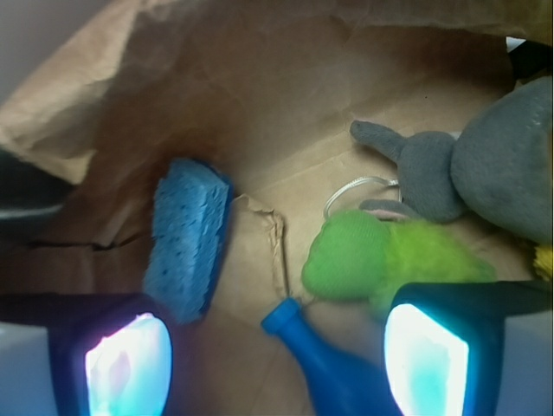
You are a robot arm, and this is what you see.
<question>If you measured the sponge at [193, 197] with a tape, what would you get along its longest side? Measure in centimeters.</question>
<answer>about 7.0 centimeters</answer>
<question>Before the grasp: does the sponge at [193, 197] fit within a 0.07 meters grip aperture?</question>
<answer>yep</answer>
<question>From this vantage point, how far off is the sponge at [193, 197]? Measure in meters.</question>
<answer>about 0.125 meters</answer>
